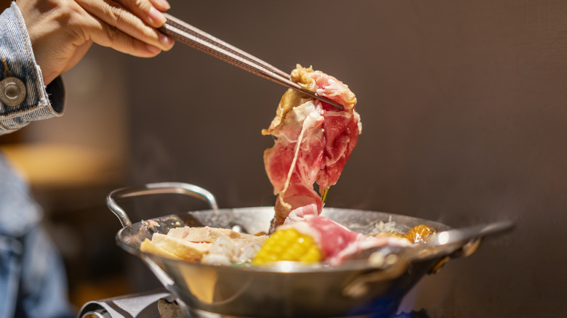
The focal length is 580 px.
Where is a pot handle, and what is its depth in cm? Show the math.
Pixel: (155, 191)
Opposite edges: (106, 201), (208, 191)
Size in pixels = √((208 - 106)² + (201 - 191)²) = 102 px
Actual size ≈ 7.9 cm
Depth = focal length × actual size / size in pixels = 580 × 7.9 / 102 = 44.9 cm
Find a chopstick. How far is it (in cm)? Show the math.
Pixel: (232, 55)
Opposite edges: (165, 23), (342, 107)
Size in pixels = √((342 - 165)² + (107 - 23)²) = 196 px
Actual size ≈ 13.1 cm
Depth = focal length × actual size / size in pixels = 580 × 13.1 / 196 = 38.8 cm
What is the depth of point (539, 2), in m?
0.41
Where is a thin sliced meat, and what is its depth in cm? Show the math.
Pixel: (310, 141)
Opposite edges: (272, 229), (328, 75)
Size in pixels = √((328 - 272)² + (229 - 75)²) = 164 px
Actual size ≈ 11.5 cm
Depth = focal length × actual size / size in pixels = 580 × 11.5 / 164 = 40.7 cm
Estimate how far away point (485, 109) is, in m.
0.43
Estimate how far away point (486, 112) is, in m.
0.43
